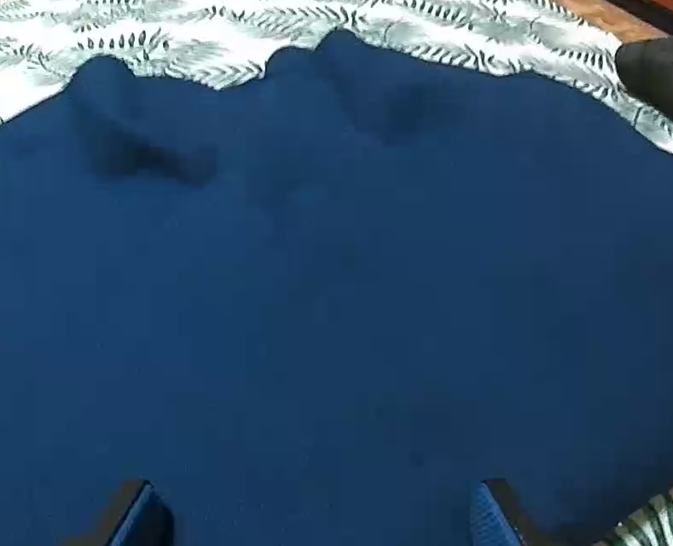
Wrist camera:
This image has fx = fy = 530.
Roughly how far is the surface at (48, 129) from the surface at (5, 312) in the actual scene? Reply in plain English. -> The direct distance between the surface at (48, 129) and the surface at (5, 312) works out to 5.6 in.
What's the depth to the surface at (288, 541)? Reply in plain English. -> The z-distance from the camera to the surface at (288, 541) is 4.4 in.
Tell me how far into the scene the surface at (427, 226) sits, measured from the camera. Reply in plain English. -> By my estimate, the surface at (427, 226) is 8.0 in from the camera.
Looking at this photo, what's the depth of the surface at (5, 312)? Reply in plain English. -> The estimated depth of the surface at (5, 312) from the camera is 6.5 in.
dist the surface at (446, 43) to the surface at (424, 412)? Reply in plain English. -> Taking depth into account, the surface at (446, 43) and the surface at (424, 412) are 17.1 in apart.
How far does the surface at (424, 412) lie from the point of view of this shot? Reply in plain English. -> The surface at (424, 412) has a depth from the camera of 5.6 in.
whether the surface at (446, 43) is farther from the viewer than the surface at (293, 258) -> Yes.
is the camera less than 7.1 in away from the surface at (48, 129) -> No.
